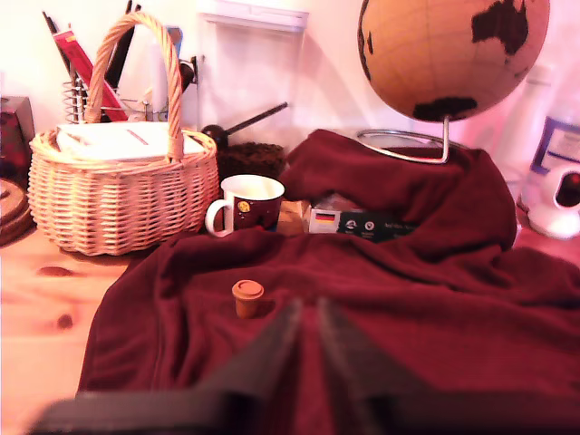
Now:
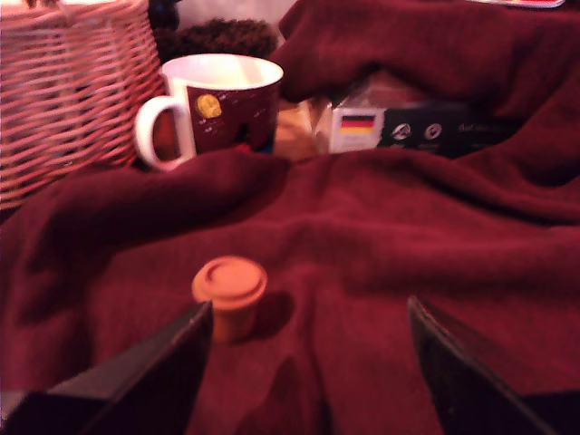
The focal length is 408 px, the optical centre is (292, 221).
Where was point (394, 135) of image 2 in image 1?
[346, 226]
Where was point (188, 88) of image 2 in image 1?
[235, 197]
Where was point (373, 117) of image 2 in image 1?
[334, 215]
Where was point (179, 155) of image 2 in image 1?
[225, 229]
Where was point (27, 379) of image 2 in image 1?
[167, 317]
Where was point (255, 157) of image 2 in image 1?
[265, 233]
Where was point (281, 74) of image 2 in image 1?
[283, 191]
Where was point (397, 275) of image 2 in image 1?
[326, 298]
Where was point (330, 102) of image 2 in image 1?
[310, 205]
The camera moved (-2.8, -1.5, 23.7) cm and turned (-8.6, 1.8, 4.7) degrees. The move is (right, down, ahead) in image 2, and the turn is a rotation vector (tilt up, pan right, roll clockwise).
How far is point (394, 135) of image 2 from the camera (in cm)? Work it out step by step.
In image 1: (346, 226)
Lens distortion: small
Corrected for the turn = (346, 226) rotated by (8.6, -1.8, -4.7) degrees = (331, 161)
Parallax in x = 331 − 394 = -63 px
Pixels from centre = 331 − 292 = 39 px
Depth = (focal length × move right − pixels from centre × move ahead) ÷ parallax = (408 × (-2.8) − 39 × 23.7) ÷ (-63) = (-1142.4 − 924.3) ÷ (-63) = -2066.7 ÷ (-63) = 32.8 cm
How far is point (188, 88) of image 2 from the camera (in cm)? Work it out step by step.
In image 1: (235, 197)
Lens distortion: small
Corrected for the turn = (235, 197) rotated by (8.6, -1.8, -4.7) degrees = (216, 140)
Parallax in y = 140 − 88 = 52 px
Pixels from centre = 140 − 221 = -81 px
Depth = (focal length × move down − pixels from centre × move ahead) ÷ parallax = (408 × (-1.5) − (-81) × 23.7) ÷ 52 = (-612 − (-1919.7)) ÷ 52 = 1307.7 ÷ 52 = 25.1 cm
